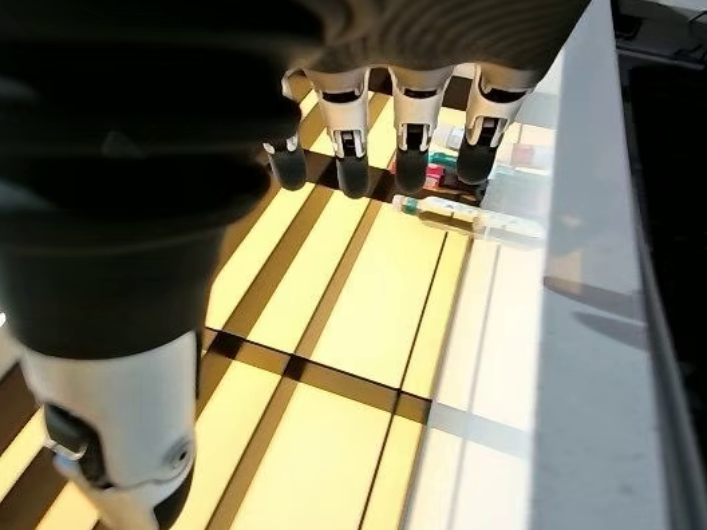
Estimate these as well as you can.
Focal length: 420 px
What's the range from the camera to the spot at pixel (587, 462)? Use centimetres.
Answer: ~10.0 cm
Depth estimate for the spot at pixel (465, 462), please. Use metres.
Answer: ~0.161 m
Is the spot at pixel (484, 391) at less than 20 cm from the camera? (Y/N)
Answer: Y
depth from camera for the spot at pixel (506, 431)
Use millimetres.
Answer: ~125 mm
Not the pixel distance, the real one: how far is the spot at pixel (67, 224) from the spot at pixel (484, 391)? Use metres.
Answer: ~0.152 m
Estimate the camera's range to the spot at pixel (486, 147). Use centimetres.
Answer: ~14.7 cm
